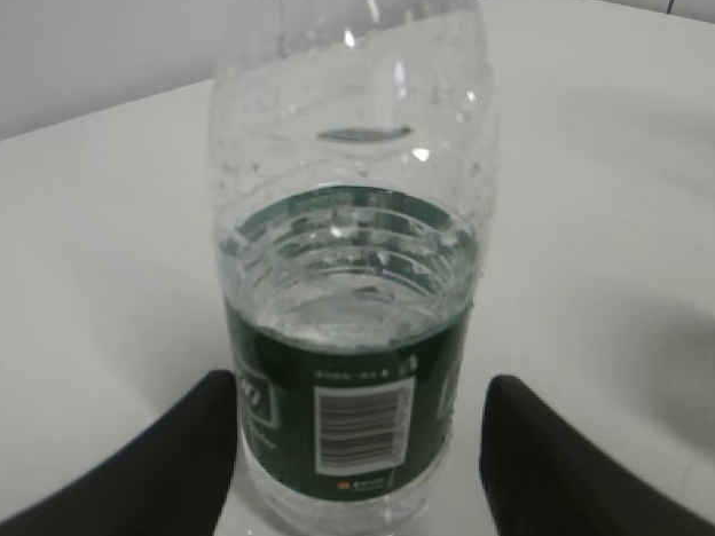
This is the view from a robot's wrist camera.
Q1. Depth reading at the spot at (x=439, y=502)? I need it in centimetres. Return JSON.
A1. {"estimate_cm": 17.0}

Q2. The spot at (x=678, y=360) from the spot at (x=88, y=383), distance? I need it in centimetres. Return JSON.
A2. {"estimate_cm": 21.7}

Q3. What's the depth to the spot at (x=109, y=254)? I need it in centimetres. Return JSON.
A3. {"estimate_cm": 25.7}

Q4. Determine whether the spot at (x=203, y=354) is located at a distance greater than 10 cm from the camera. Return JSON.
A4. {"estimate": true}

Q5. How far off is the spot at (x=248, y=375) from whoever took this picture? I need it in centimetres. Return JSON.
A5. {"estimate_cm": 12.4}

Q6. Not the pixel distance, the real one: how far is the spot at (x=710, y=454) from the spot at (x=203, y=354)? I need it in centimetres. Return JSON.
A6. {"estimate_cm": 17.6}

